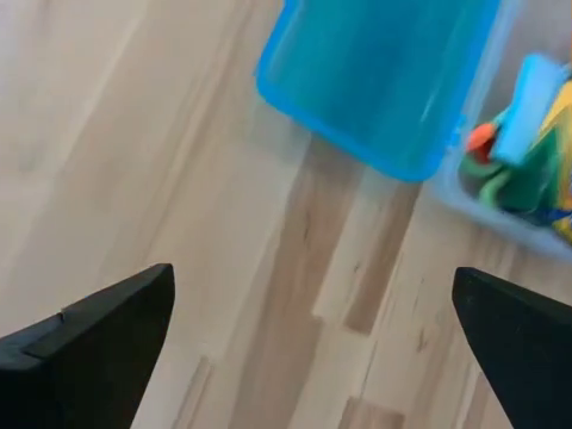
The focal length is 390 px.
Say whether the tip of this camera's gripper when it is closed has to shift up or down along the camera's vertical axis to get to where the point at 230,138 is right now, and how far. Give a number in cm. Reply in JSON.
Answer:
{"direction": "up", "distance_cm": 6.9}

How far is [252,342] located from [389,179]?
14.3 cm

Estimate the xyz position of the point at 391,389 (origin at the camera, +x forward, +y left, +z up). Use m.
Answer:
(0.251, -0.069, -0.115)

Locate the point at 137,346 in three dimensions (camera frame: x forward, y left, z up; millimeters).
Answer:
(85, 33, -29)

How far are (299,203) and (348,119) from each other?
68mm

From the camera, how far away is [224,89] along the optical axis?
0.828ft

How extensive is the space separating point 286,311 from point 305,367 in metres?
0.037

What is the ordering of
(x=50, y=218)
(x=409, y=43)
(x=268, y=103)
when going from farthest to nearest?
(x=409, y=43) > (x=268, y=103) > (x=50, y=218)

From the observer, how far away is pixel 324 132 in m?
0.253

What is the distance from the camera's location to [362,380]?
0.248m

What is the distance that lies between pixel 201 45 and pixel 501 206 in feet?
0.740

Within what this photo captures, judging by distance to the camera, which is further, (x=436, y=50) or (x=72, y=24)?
(x=436, y=50)

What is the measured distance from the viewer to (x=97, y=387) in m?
0.070

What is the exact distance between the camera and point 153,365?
0.094m

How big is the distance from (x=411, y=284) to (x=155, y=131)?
0.196 meters

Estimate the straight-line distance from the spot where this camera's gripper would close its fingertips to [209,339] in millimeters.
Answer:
146

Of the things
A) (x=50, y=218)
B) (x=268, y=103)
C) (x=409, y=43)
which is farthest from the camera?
(x=409, y=43)

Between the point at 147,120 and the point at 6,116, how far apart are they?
7.8 centimetres

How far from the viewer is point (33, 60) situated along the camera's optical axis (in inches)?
9.07

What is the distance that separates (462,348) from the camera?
265 millimetres

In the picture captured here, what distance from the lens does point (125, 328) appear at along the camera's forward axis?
0.079 metres

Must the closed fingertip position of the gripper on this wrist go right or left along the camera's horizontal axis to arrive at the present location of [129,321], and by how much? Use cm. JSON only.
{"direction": "left", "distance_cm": 4.3}

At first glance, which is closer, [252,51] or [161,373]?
[161,373]

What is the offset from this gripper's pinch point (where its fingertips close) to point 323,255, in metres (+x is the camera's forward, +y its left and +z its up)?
(0.143, -0.014, -0.007)

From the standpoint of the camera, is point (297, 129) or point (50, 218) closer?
point (50, 218)

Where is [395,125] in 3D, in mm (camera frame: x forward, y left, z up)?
(272, -77, 63)

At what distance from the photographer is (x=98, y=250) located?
0.739 ft
